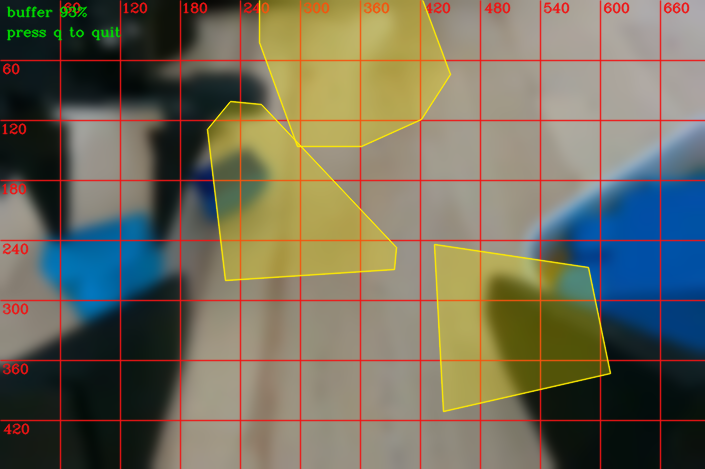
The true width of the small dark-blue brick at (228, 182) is 0.047 m.
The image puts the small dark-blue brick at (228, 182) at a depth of 0.307 m.
